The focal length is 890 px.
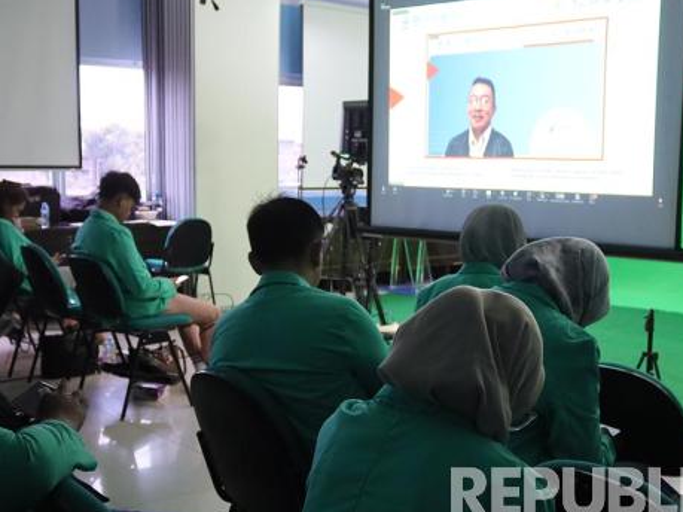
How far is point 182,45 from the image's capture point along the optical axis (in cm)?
831

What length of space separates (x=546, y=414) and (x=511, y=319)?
0.83m

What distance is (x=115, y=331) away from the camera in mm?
4877

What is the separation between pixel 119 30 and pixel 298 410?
7.22 meters

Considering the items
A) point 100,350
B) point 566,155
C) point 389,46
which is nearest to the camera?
point 566,155

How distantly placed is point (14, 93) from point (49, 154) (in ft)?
2.00

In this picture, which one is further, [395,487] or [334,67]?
[334,67]

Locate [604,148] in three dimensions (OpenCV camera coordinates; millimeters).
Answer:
(1076, -439, 3604)

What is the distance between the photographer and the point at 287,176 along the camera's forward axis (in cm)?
1002

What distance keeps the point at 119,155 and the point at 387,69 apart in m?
5.16

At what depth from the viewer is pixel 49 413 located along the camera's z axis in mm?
1813

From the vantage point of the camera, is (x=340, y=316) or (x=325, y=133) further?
(x=325, y=133)

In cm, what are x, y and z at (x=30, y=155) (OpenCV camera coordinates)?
(-276, -89, 801)

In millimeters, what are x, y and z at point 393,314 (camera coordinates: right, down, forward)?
(467, 528, 7888)

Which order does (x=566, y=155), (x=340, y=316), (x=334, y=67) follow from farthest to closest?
1. (x=334, y=67)
2. (x=566, y=155)
3. (x=340, y=316)

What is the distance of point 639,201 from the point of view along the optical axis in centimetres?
354

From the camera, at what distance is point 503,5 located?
390 cm

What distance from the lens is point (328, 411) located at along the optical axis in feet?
7.62

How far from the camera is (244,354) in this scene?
7.73ft

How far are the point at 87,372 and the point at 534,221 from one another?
3.10 meters

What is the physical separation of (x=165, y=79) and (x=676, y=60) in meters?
6.07

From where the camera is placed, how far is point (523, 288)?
7.62ft

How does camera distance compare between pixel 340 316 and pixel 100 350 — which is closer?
pixel 340 316
